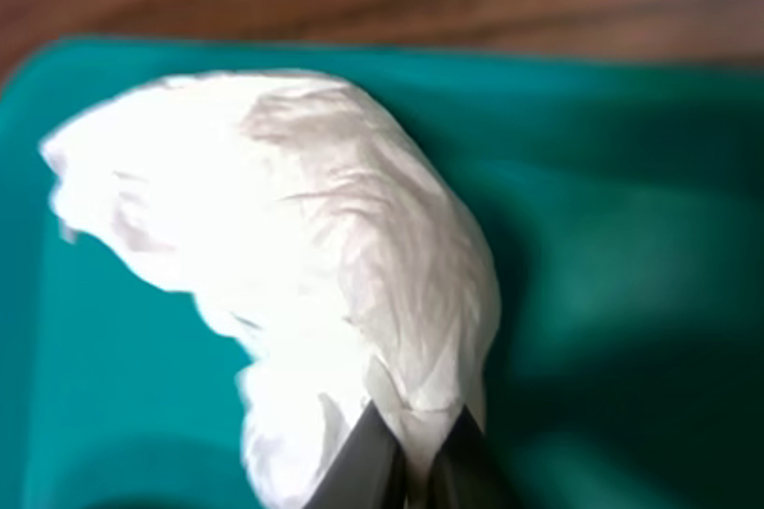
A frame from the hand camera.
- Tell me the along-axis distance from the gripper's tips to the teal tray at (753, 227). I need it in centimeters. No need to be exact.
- 1 centimeter
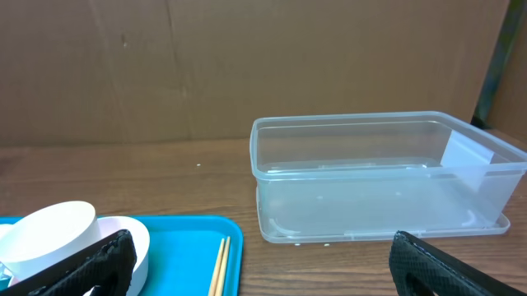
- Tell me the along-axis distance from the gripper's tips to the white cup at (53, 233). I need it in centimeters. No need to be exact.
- 11 centimeters
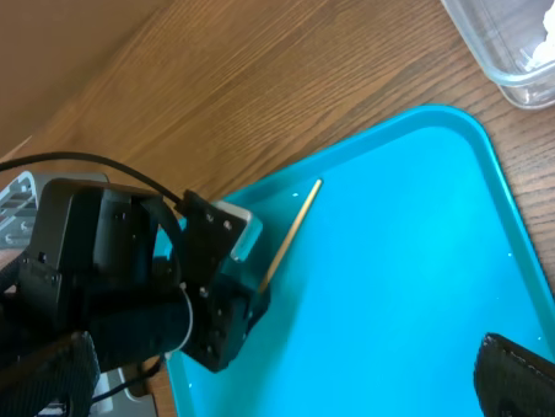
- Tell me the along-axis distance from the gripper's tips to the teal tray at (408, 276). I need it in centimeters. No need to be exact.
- 21 centimeters
